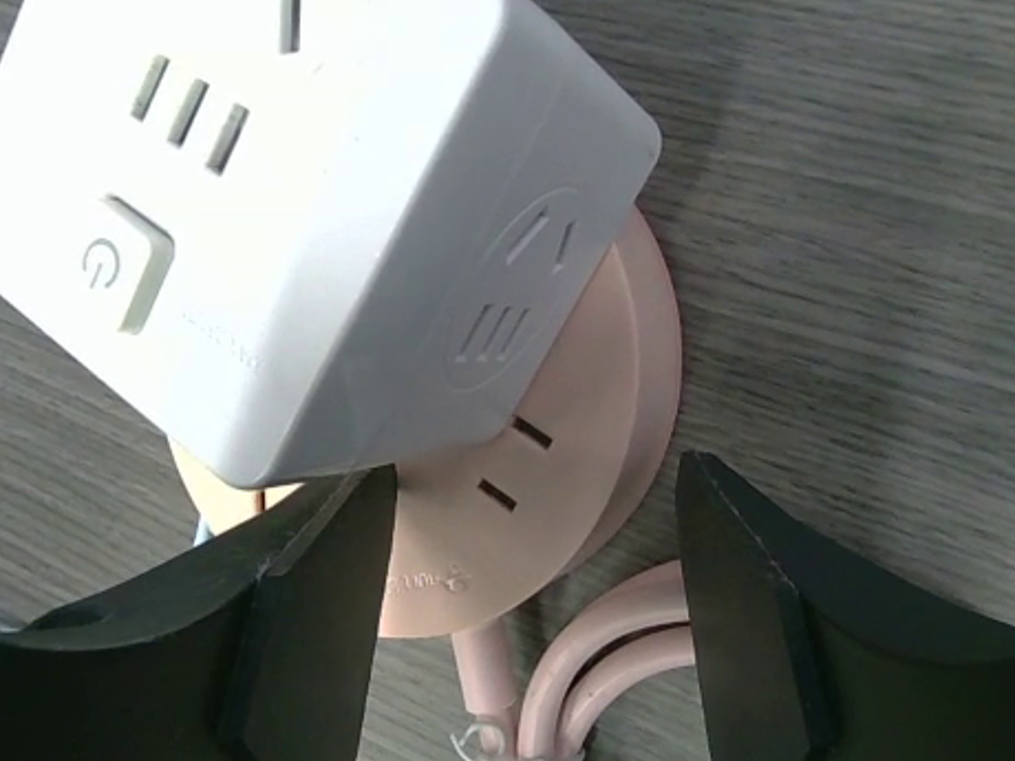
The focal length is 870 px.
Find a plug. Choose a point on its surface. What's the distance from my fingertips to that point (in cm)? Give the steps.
Where the fingertips would meet: pixel (534, 474), depth ≈ 14.9 cm
Plug: pixel (318, 215), depth ≈ 8.5 cm
Forward = object depth - fingertip depth = 8.5 - 14.9 = -6.4 cm
Right of the fingertips ≈ -2.0 cm
Down from the fingertips ≈ -3.3 cm
Distance = √(forward² + right² + down²) = √((-6.4)² + (-2.0)² + (-3.3)²) = 7.5 cm
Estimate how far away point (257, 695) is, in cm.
8.0
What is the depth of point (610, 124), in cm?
10.8
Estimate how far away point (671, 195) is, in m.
0.16
